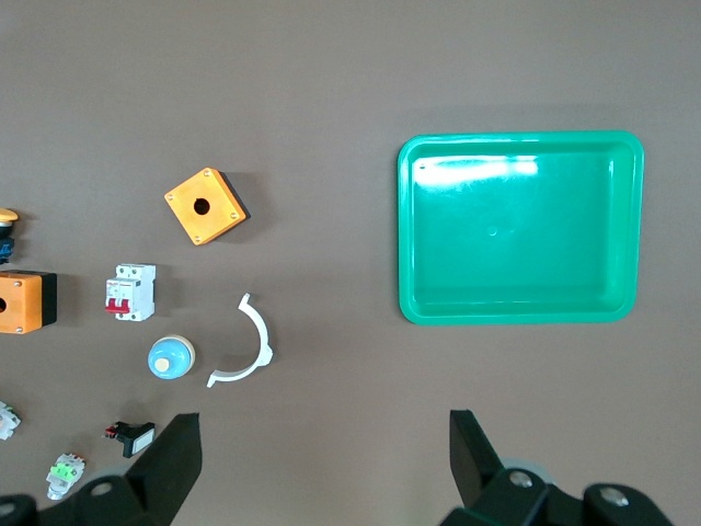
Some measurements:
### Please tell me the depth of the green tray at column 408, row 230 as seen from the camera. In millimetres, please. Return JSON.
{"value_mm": 587}

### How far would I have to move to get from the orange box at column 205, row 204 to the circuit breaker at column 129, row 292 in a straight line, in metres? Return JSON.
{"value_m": 0.157}

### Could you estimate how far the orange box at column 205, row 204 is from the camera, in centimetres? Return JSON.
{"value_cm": 56.1}

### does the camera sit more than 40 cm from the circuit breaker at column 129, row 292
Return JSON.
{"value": true}

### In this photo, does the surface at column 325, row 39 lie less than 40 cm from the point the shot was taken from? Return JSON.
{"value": false}

